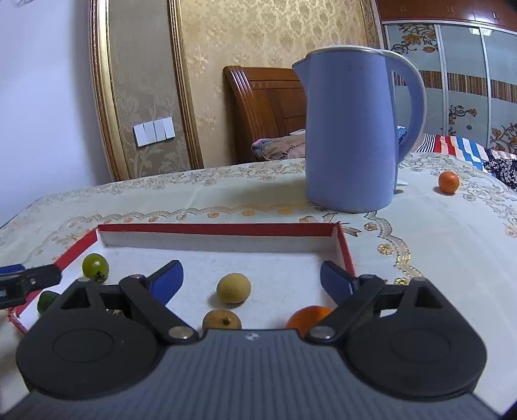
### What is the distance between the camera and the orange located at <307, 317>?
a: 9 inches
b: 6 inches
b

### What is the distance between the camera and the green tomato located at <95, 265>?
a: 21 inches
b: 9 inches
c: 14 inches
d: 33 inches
b

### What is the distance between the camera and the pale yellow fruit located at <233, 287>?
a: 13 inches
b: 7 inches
b

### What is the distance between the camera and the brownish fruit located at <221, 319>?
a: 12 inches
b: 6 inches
b

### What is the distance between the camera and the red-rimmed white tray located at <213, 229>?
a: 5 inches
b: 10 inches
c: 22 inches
b

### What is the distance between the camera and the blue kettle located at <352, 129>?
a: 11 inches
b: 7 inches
a

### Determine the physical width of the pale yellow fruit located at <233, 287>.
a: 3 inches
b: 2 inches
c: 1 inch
c

